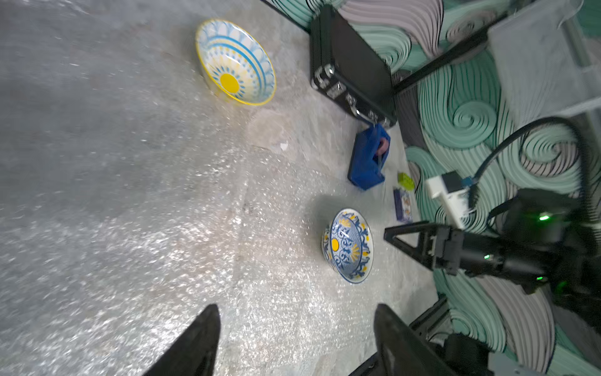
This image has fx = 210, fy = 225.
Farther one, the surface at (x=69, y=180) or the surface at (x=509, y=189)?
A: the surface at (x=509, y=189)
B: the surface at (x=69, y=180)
A
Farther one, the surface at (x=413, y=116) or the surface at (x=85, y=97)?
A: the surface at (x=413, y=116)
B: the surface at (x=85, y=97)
A
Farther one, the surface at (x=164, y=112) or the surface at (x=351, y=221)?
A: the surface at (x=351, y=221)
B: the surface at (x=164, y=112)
A
